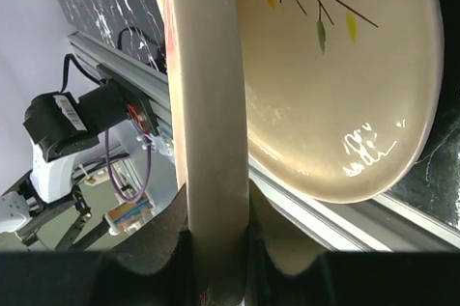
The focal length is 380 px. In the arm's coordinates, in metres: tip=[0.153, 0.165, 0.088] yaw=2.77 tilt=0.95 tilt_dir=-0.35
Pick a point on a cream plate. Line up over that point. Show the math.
Cream plate: at (339, 10)
Going straight down, the gripper lands at: (348, 105)
Offset right in the picture ≈ -0.016 m
Offset up in the picture ≈ 0.042 m
Picture right, in the arm's axes = (cos(yaw), sin(yaw)) = (cos(2.77), sin(2.77)) = (-0.932, 0.363)
Picture up, in the arm's axes = (-sin(yaw), cos(yaw)) = (-0.363, -0.932)
Move = offset right * picture right + offset up * picture up = -0.016 * (-0.932, 0.363) + 0.042 * (-0.363, -0.932) = (0.000, -0.045) m
Goal = tip + move = (0.153, 0.165) + (0.000, -0.045) = (0.153, 0.120) m
Distance to move = sqrt(0.000^2 + (-0.045)^2) = 0.045 m
Lined up already (within 0.02 m)? 0.045 >= 0.02, so no
